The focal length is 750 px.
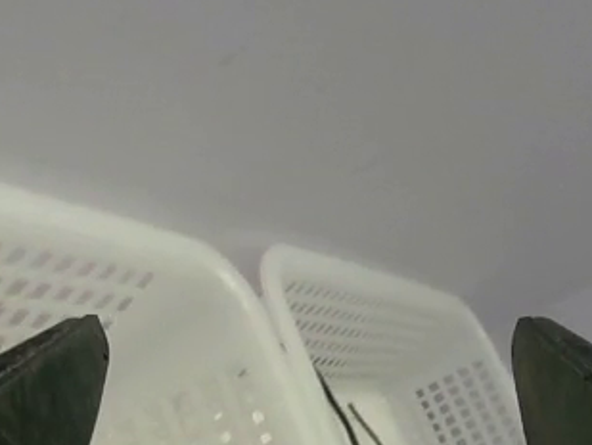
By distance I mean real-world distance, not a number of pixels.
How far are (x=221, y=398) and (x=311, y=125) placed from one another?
0.116 metres

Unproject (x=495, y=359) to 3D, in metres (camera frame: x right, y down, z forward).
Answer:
(0.167, 0.115, 0.615)

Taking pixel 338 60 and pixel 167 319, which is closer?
pixel 338 60

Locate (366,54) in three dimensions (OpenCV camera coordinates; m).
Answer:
(0.025, -0.057, 0.258)

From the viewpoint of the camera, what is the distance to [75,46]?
0.201 metres

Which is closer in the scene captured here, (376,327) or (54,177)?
(54,177)

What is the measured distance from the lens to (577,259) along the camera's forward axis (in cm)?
62.6

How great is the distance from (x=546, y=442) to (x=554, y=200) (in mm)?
388

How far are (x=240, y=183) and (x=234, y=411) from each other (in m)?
0.093

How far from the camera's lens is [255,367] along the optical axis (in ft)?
1.003

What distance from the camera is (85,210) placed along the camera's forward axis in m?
0.248

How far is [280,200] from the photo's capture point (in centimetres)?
33.4

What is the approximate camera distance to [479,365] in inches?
24.30

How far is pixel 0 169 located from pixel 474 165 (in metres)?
0.236

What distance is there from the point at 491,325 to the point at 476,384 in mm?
108

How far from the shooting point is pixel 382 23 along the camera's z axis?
24.6 centimetres

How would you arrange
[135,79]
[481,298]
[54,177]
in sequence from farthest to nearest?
[481,298] → [54,177] → [135,79]

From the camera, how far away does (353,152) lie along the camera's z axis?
0.321 meters

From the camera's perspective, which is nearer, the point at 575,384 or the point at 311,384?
the point at 575,384

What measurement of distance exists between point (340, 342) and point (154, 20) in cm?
33.1

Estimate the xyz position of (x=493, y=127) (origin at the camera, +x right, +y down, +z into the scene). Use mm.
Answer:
(94, -45, 352)

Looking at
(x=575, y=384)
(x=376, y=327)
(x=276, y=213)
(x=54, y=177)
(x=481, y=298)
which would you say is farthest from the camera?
(x=481, y=298)

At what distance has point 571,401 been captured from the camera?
11.0 cm
